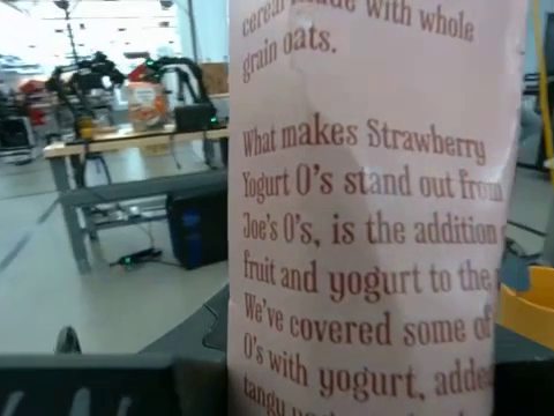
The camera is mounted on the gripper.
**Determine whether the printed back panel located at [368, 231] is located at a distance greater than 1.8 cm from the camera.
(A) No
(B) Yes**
B

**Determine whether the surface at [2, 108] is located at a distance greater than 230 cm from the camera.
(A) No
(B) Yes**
B

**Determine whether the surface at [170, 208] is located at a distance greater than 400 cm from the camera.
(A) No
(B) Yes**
A

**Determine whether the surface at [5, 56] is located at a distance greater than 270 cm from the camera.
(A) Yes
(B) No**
A

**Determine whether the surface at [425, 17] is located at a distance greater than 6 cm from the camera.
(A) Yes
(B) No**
B

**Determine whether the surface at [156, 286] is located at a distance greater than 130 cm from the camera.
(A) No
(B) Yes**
B

